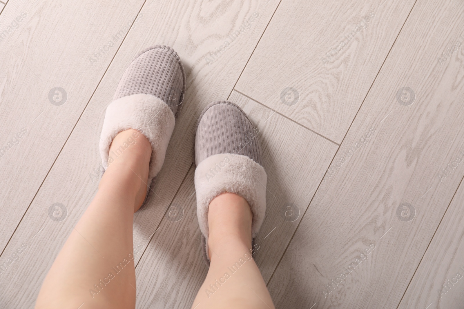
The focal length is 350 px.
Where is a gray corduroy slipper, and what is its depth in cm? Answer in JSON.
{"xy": [228, 163], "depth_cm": 53.2}
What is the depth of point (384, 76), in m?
0.581
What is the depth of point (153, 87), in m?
0.547
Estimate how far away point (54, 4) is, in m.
0.574
